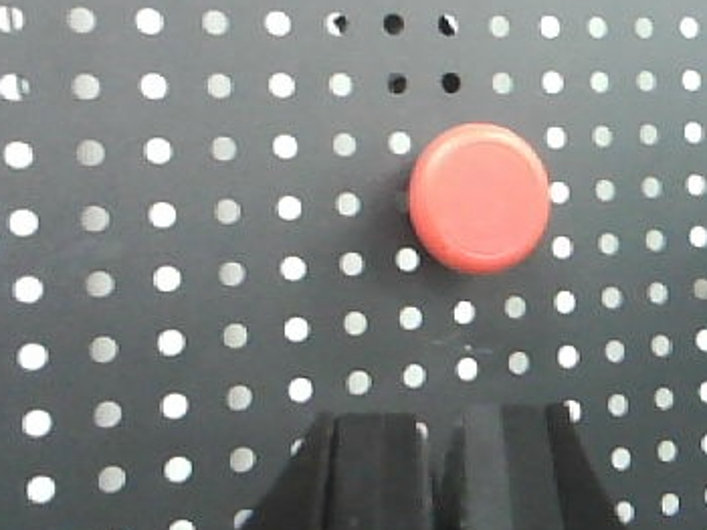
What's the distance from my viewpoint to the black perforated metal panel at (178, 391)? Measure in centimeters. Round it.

25 centimeters.

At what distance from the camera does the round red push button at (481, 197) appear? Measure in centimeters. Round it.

25 centimeters.

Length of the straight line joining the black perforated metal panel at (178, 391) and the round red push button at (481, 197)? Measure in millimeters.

90 millimeters.

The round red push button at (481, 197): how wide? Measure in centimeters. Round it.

4 centimeters.

